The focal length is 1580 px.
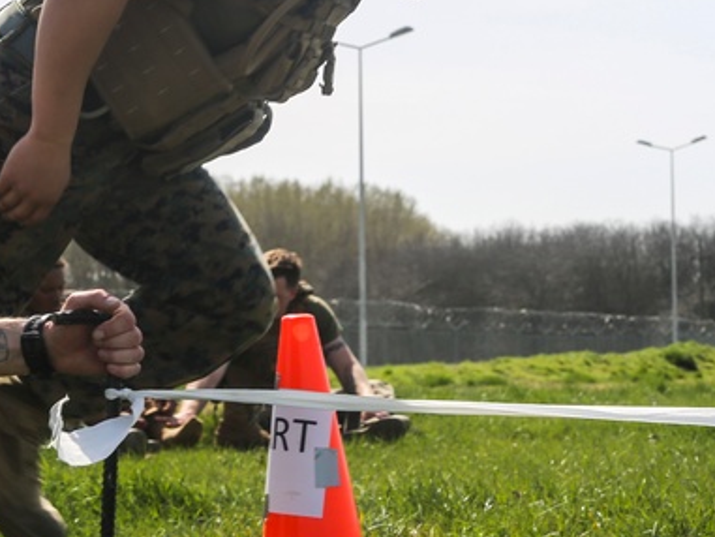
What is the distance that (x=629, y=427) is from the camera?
9.75 m

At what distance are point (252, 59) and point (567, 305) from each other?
7428 centimetres

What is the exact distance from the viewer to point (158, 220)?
4046 millimetres

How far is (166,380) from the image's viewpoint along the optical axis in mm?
4257

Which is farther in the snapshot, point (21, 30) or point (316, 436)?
point (316, 436)

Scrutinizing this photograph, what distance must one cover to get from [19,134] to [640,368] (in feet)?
87.6

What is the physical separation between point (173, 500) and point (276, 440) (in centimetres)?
114

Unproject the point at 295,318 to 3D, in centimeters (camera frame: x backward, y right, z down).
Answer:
(-534, -20, 17)

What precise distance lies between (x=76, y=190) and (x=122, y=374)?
2.90 ft

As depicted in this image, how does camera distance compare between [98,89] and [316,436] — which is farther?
[316,436]

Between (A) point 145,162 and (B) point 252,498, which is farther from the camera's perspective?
(B) point 252,498

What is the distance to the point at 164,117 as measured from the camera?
149 inches

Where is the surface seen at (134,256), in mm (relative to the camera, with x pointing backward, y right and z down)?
(-4067, -562, -33)

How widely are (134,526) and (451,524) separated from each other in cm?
110

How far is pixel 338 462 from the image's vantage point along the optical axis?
4.70 metres

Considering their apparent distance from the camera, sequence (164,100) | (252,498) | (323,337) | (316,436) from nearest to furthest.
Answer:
(164,100) → (316,436) → (252,498) → (323,337)

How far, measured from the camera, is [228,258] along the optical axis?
13.4ft

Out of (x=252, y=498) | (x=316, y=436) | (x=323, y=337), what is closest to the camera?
(x=316, y=436)

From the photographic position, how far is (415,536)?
500 centimetres

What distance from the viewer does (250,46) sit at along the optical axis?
3722mm

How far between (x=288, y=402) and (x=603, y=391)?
43.1 ft

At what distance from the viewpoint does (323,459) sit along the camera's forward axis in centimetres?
457

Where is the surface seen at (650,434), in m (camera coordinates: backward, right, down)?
(-8.91, 1.66, 0.94)
